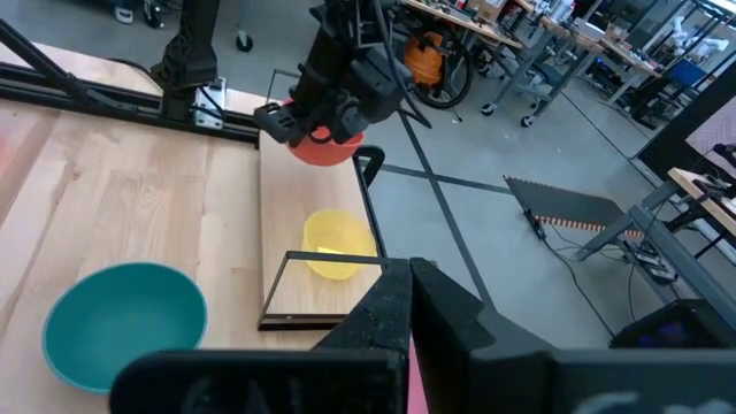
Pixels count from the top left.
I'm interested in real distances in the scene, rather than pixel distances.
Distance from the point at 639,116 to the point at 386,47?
approx 6.79 meters
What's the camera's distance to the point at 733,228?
I'd say 1.87 meters.
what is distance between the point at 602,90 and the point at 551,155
It's about 3.49 meters.
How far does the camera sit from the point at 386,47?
Its depth is about 0.39 meters.
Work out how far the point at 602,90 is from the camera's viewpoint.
6.10 meters from the camera.
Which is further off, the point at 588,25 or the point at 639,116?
The point at 639,116.
